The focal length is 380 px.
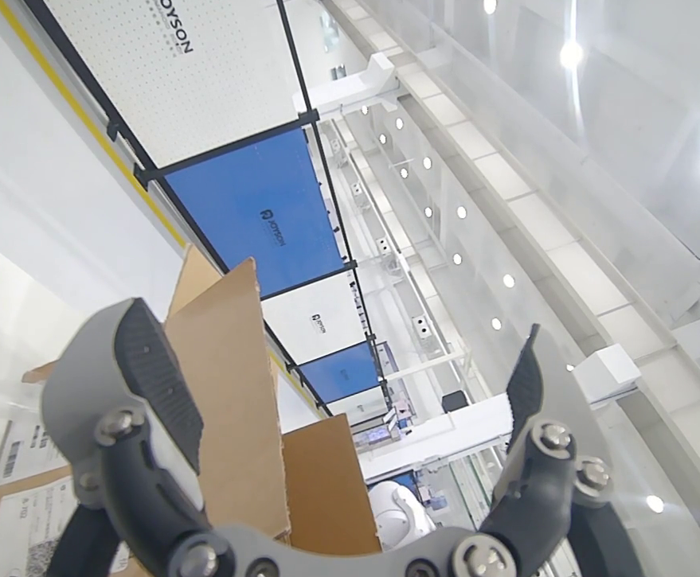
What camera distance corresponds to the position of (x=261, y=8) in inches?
75.78

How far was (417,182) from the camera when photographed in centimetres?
1150.4

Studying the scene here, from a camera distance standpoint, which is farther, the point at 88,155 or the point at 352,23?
the point at 352,23

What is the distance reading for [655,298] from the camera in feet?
25.001

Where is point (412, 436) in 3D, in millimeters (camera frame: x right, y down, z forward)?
(1265, 2998, 7554)

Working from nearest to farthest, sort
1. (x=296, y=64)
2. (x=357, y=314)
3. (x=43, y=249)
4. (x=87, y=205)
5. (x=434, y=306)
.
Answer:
(x=43, y=249)
(x=87, y=205)
(x=296, y=64)
(x=357, y=314)
(x=434, y=306)

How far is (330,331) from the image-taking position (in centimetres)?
430.3

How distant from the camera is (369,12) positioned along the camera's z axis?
1148.2cm

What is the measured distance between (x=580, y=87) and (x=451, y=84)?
11.828 ft

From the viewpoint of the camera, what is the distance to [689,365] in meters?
6.947

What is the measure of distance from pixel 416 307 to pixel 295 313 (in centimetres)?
685.1

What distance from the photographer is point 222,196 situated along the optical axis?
2.680 metres

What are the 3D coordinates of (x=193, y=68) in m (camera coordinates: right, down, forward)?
(-0.842, -1.184, 2.040)

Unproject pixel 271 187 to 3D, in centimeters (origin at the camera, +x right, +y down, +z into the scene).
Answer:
(-55.7, -71.8, 272.2)

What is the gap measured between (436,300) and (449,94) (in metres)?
5.523

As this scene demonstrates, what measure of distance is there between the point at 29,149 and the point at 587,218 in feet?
31.122

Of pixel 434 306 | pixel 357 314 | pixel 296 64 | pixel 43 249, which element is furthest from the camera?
pixel 434 306

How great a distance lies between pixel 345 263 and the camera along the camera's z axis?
3.525 meters

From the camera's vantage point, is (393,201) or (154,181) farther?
(393,201)

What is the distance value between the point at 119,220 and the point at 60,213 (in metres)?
0.463

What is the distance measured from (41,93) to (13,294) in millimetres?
1835

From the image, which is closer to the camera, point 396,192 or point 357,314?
point 357,314

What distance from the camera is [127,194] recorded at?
83.93 inches
